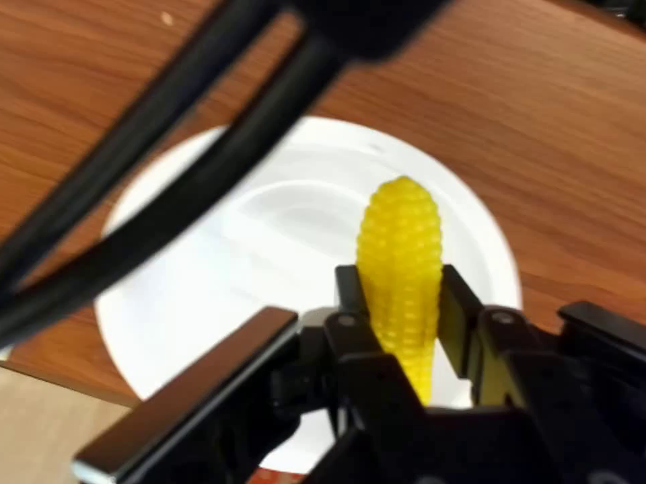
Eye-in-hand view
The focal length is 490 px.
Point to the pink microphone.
Pink microphone not found
Where in the image do you see the cob, and how far from the camera (in centimeters)?
<402, 246>, 16.1 centimetres
